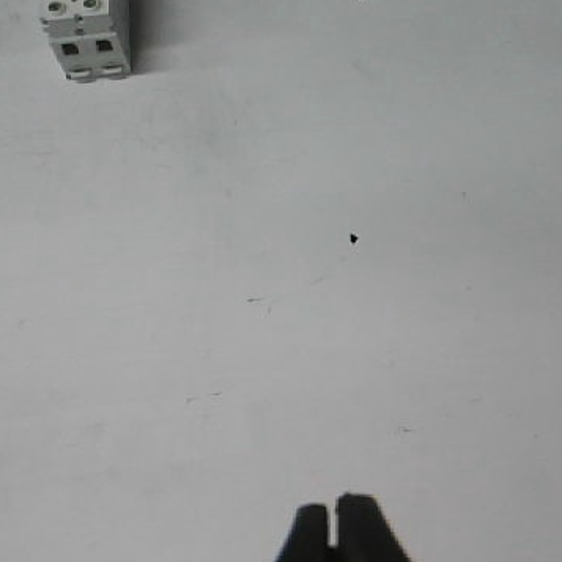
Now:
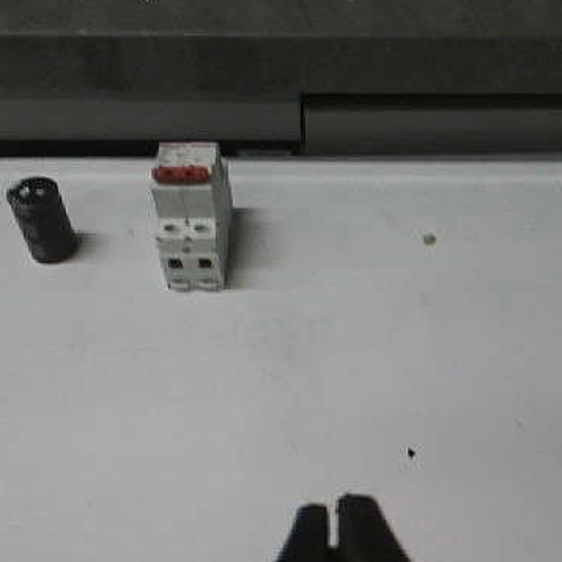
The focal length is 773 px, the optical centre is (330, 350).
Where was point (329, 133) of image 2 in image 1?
out of view
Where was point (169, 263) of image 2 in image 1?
[62, 49]
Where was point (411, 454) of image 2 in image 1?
[353, 239]
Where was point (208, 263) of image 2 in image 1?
[108, 45]
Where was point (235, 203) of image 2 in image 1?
out of view
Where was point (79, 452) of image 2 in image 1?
[0, 273]
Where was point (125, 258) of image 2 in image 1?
[14, 48]
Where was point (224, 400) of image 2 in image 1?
[148, 202]
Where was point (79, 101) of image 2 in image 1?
out of view
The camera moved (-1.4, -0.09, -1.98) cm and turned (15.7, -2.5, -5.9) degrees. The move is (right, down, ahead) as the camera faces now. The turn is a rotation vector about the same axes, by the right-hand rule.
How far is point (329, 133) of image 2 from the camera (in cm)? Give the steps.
In image 1: out of view, so can't triangulate
Depth: about 56.0 cm
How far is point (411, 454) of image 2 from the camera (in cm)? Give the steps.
In image 1: (353, 239)
Lens distortion: small
With the camera's turn undone = (353, 239) rotated by (-15.7, 2.5, 5.9) degrees = (387, 457)
Shift in x = 387 - 411 = -24 px
Pixels from centre = 387 - 330 = 57 px
Depth = (focal length * move right - pixels from centre * move ahead) / shift = (773 * (-1.4) - 57 * (-1.98)) / (-24) = (-1082.2 - (-112.86)) / (-24) = -969.34 / (-24) = 40.4 cm
